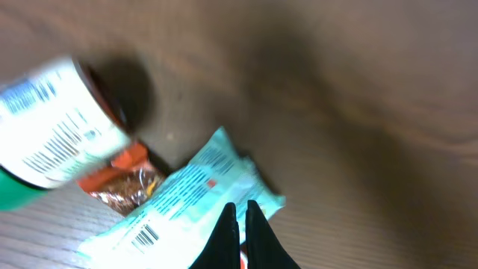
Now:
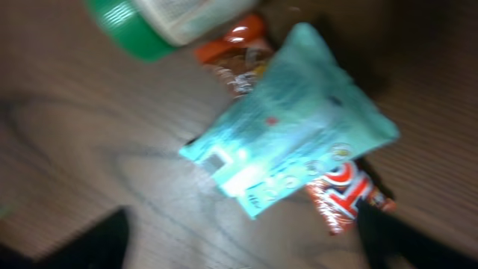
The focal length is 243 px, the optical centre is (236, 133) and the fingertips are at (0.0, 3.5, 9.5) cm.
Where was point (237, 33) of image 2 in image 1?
[125, 159]
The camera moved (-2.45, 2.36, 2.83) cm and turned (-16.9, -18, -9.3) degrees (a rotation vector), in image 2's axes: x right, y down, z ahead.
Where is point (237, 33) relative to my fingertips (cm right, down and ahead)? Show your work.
In image 1: (125, 159)
Lens distortion: small
Without the rotation = (125, 159) rotated by (16.9, 18, 9.3) degrees = (210, 76)
Parallax in y = 76 - 33 = 43 px
Pixels from centre = 76 - 133 = -57 px
Depth = (focal length * move down - pixels from centre * move ahead) / parallax = (243 * 2.36 - (-57) * 2.83) / 43 = (573.48 - (-161.31)) / 43 = 734.79 / 43 = 17.1 cm
Right of the camera = (x - centre x) * depth / focal length = (237 - 236) * 17.1 / 243 = 0.1 cm
Down from the camera = (y - centre y) * depth / focal length = (33 - 133) * 17.1 / 243 = -7.0 cm
Offset = (right, down, depth) - fingertips = (0.1, -7.0, 17.1) - (0.0, 3.5, 9.5) = (0.1, -10.5, 7.6) cm
Would closing now pinch that exact spot? no
